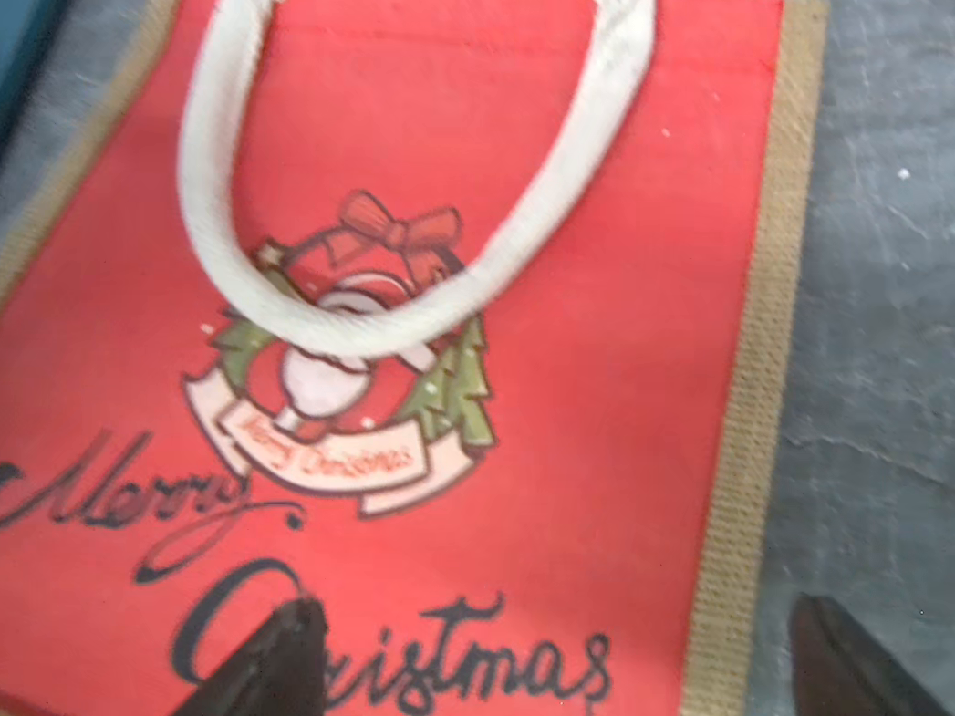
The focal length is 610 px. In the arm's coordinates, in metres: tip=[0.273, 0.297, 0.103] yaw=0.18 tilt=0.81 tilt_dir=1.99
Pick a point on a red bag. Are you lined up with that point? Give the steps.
Red bag: at (404, 440)
Where the gripper would land if lowered vertically: (628, 577)
Error right in the image ≈ -0.064 m
Error up in the image ≈ 0.033 m
Image right, in the arm's axes = (cos(yaw), sin(yaw)) = (cos(0.18), sin(0.18)) = (0.984, 0.179)
Image up, in the arm's axes = (-sin(yaw), cos(yaw)) = (-0.179, 0.984)
Move = error right * image right + error up * image up = -0.064 * (0.984, 0.179) + 0.033 * (-0.179, 0.984) = (-0.069, 0.021) m
New position = tip + move = (0.273, 0.297) + (-0.069, 0.021) = (0.204, 0.318) m
Length of the move = sqrt((-0.069)^2 + 0.021^2) = 0.072 m
Lined up (within 0.02 m)? 0.072 >= 0.02, so no
